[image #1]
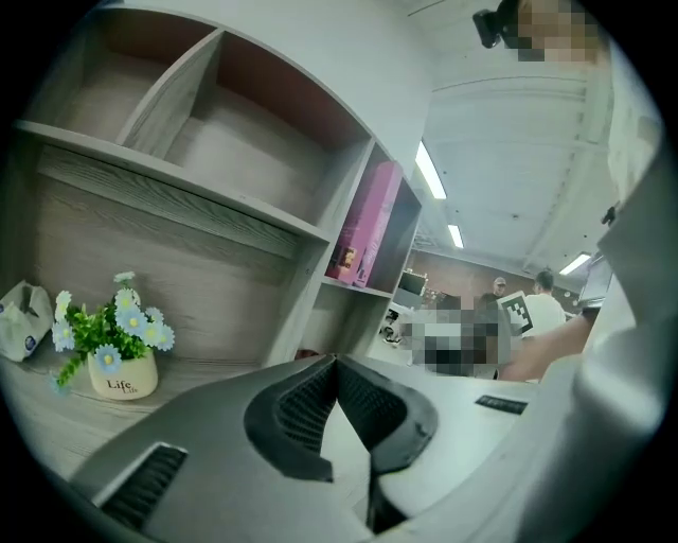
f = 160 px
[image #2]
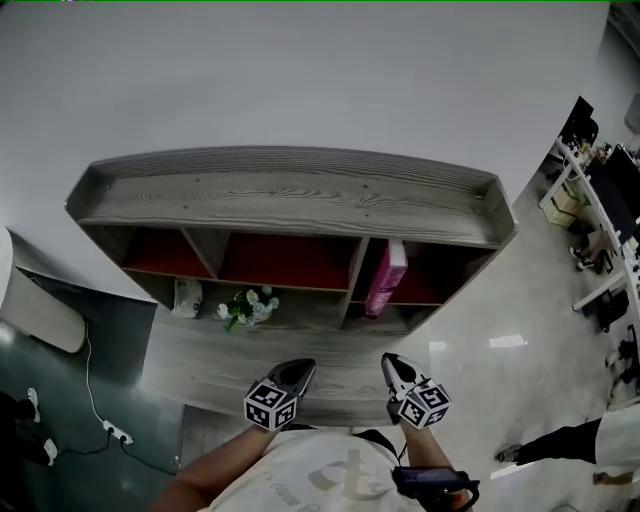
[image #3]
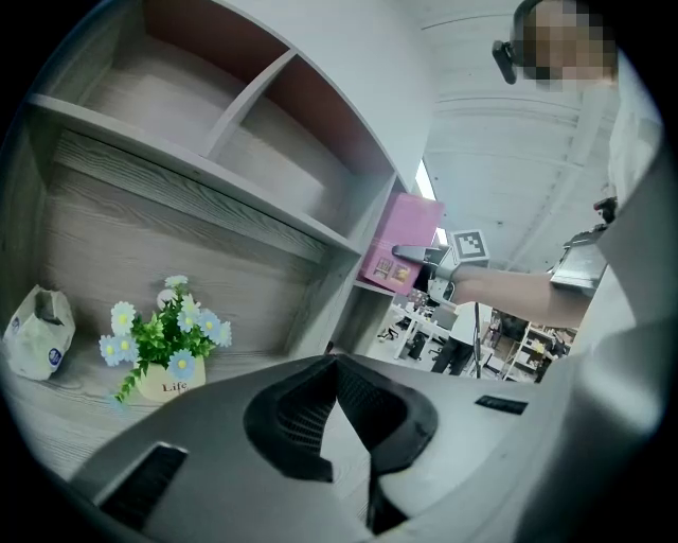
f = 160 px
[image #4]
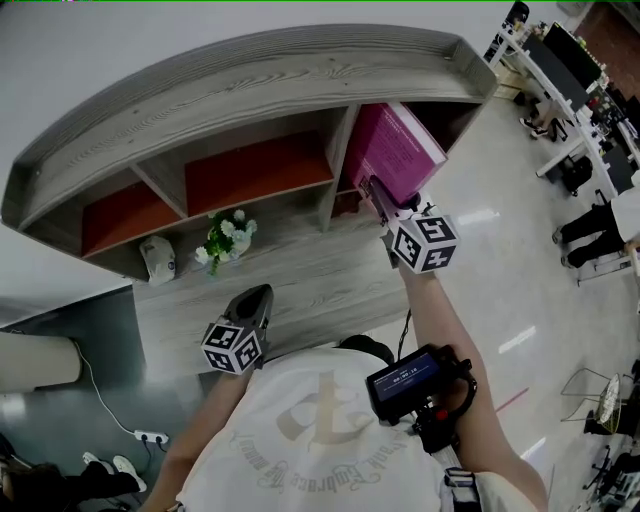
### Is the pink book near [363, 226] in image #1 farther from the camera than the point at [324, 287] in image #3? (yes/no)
No.

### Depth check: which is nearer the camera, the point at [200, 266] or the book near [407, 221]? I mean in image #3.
The point at [200, 266].

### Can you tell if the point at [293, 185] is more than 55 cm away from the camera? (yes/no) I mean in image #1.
No.

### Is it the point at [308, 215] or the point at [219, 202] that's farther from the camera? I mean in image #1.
The point at [308, 215].

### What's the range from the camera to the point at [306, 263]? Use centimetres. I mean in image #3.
Roughly 40.3 cm.

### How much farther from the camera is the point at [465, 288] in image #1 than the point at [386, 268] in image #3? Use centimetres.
352.3 cm.

